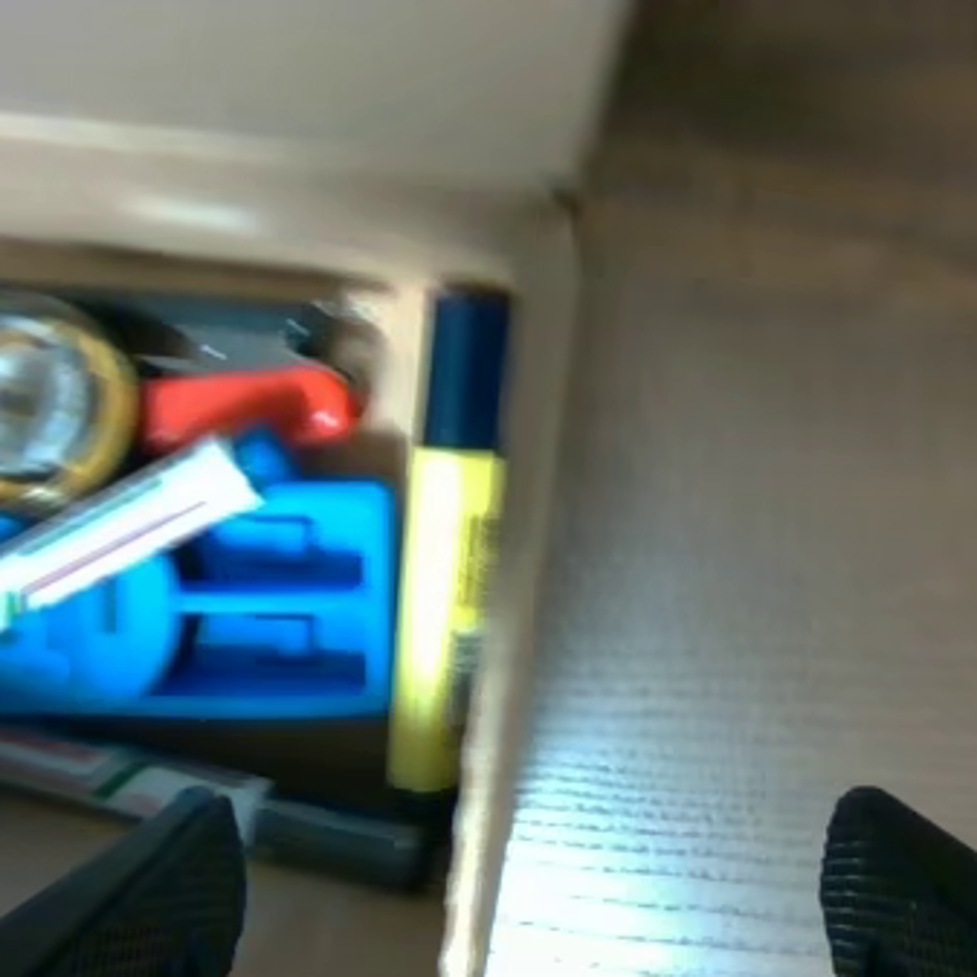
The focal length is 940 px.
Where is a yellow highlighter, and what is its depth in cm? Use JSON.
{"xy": [453, 494], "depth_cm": 19.8}
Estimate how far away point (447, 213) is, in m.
0.140
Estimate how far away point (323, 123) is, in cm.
12.3
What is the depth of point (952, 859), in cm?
7.5
